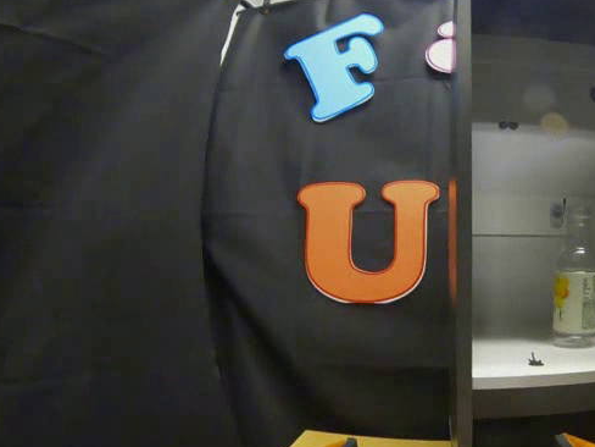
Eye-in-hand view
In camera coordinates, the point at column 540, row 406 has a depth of 46 centimeters.
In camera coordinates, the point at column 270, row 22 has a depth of 99 centimeters.
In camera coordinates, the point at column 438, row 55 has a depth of 80 centimeters.
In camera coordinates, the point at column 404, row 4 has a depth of 87 centimeters.
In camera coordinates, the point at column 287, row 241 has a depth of 84 centimeters.
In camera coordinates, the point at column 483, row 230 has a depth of 53 centimeters.
